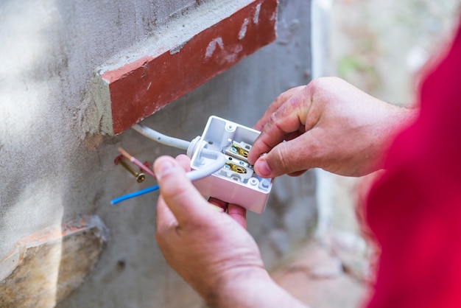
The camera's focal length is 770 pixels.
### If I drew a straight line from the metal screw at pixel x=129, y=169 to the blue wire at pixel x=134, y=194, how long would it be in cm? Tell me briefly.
About 5.5 cm apart.

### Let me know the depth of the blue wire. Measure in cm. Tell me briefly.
Maybe 62.0 cm.

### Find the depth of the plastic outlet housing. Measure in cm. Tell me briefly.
65.3 cm from the camera.

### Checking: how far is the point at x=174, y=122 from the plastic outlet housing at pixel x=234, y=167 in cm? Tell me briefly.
9.6 cm or so.

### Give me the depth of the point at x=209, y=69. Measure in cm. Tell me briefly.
Around 67.1 cm.

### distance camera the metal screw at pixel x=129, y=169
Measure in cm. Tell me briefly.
About 67.0 cm.

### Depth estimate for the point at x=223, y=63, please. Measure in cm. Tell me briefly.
It's roughly 68.0 cm from the lens.

